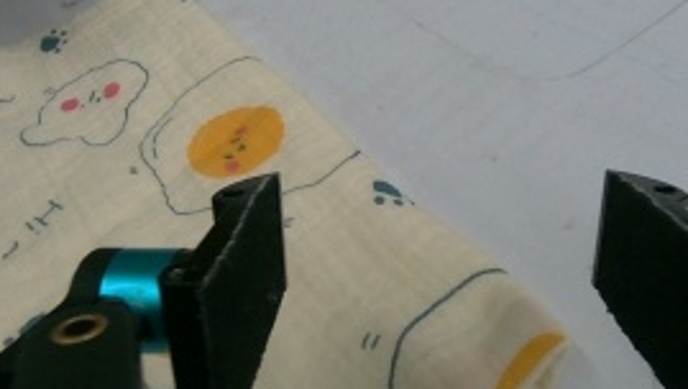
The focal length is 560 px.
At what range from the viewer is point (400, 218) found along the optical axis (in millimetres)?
176

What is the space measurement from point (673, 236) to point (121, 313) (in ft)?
0.247

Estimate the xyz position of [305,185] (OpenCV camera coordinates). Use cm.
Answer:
(-1.3, -0.3, 19.5)

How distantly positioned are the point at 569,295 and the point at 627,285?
0.060 meters

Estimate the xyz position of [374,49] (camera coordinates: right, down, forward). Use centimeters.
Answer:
(1.3, -6.1, 23.4)

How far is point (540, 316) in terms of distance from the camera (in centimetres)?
13.8

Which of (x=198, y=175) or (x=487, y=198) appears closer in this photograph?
(x=487, y=198)

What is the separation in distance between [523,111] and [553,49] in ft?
0.116

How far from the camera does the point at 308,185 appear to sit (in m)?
0.194

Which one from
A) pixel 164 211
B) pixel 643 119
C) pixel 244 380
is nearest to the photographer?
pixel 244 380

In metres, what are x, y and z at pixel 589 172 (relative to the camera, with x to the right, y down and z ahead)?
(0.078, -0.007, 0.170)

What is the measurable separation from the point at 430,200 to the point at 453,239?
0.017 meters

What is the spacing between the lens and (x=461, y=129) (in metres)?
0.194

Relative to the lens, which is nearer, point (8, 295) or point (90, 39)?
point (8, 295)

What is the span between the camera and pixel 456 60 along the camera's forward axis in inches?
8.59

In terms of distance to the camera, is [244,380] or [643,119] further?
[643,119]

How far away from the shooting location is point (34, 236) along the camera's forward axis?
21.1cm

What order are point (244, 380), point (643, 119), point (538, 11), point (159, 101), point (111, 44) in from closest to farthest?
point (244, 380) < point (643, 119) < point (538, 11) < point (159, 101) < point (111, 44)

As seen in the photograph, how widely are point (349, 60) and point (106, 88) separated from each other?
11.4 centimetres

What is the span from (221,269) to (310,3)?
21.8 cm

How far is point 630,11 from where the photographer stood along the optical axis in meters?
0.212

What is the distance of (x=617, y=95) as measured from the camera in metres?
0.187

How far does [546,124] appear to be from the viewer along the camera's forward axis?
0.613 feet
